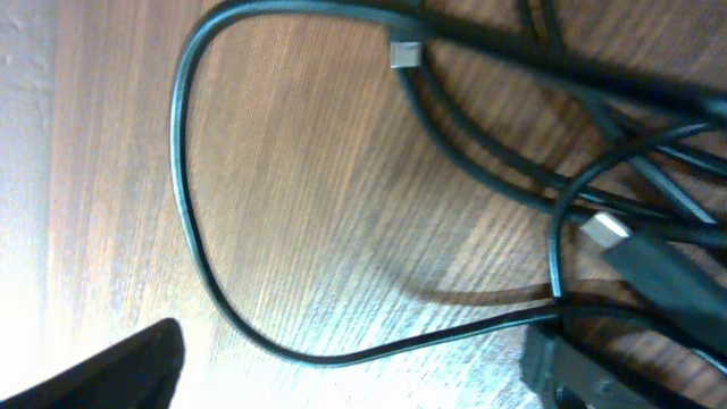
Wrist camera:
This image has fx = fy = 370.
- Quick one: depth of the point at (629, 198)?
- 8.2 cm
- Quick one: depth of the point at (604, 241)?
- 8.5 cm
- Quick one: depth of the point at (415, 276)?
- 11.9 cm
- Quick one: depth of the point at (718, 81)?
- 7.2 cm
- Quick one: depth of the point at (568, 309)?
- 9.0 cm
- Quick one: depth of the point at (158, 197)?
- 23.3 cm
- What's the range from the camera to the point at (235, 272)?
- 18.4 cm
